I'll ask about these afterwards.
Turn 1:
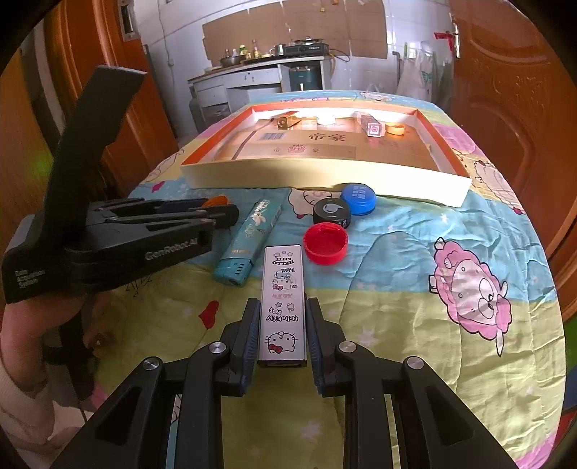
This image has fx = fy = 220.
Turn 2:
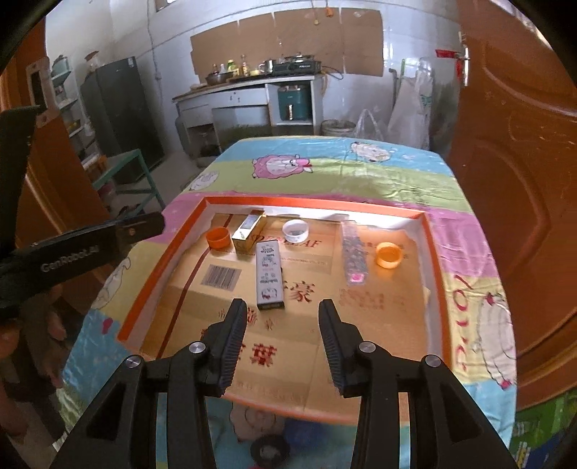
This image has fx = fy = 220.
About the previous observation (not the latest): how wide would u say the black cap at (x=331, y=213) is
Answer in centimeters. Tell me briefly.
2.9 cm or so.

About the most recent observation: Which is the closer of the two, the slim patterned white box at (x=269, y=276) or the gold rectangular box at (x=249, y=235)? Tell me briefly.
The slim patterned white box is in front.

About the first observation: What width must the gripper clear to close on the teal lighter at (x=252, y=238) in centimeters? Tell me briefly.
It's about 2.3 cm across.

